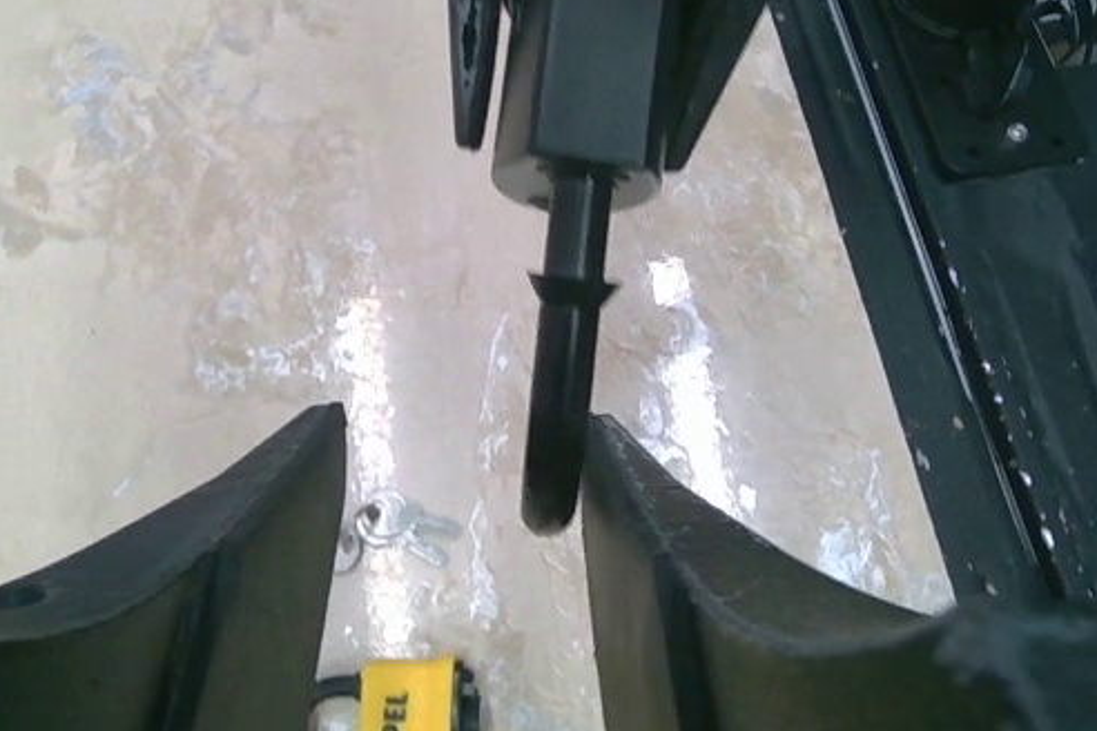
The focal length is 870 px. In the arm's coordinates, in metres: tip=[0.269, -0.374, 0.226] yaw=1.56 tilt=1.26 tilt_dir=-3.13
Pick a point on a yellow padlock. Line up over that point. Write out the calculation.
Yellow padlock: at (418, 725)
Going straight down, the gripper lands at: (514, 572)
Gap right in the image ≈ -0.031 m
Gap up in the image ≈ -0.053 m
Image right, in the arm's axes = (cos(yaw), sin(yaw)) = (cos(1.56), sin(1.56)) = (0.011, 1.000)
Image up, in the arm's axes = (-sin(yaw), cos(yaw)) = (-1.000, 0.011)
Move = gap right × image right + gap up × image up = -0.031 × (0.011, 1.000) + (-0.053) × (-1.000, 0.011) = (0.053, -0.032) m
New position = tip + move = (0.269, -0.374) + (0.053, -0.032) = (0.322, -0.406) m
Length of the move = √(0.053² + (-0.032)²) = 0.062 m
Already lined up (within 0.02 m)? 0.062 ≥ 0.02, so no
